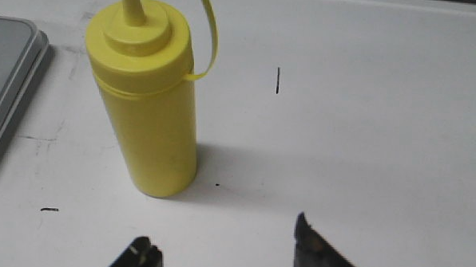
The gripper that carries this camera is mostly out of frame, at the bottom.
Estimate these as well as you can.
Say how the jaws should travel, in their own frame, to arrive at the yellow bottle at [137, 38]. (Unit: m) Left 0.048 m, up 0.055 m, forward 0.126 m
Say how the jaws should travel, in their own frame, to arrive at the scale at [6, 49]. (Unit: m) Left 0.213 m, up 0.032 m, forward 0.301 m
